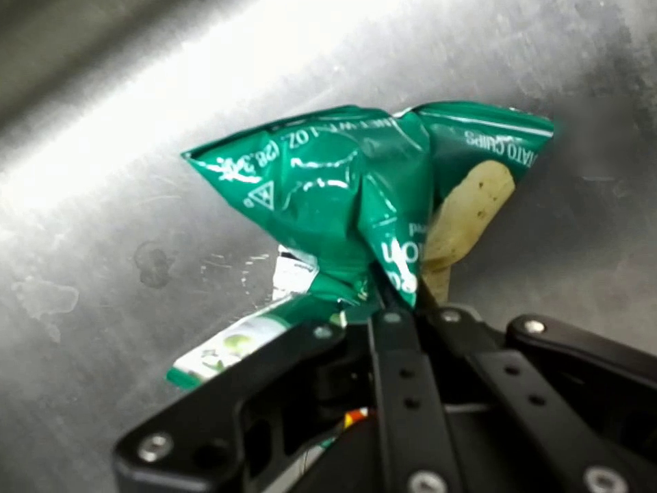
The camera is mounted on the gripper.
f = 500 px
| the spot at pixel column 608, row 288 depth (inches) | 8.2 |
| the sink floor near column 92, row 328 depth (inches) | 10.0 |
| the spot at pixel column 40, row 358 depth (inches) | 10.3 |
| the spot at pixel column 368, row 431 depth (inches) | 3.5 |
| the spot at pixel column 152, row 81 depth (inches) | 8.2 |
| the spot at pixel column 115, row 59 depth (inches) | 8.1 |
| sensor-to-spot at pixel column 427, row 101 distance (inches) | 7.7 |
